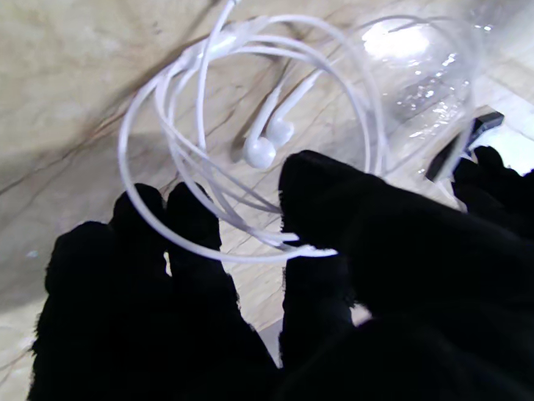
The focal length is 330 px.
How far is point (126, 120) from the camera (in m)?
0.12
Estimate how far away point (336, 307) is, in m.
0.11
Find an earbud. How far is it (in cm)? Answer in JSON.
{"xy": [257, 148], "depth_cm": 16.9}
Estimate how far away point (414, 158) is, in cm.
32.5
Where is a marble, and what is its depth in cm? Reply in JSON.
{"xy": [2, 51], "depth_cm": 8.8}
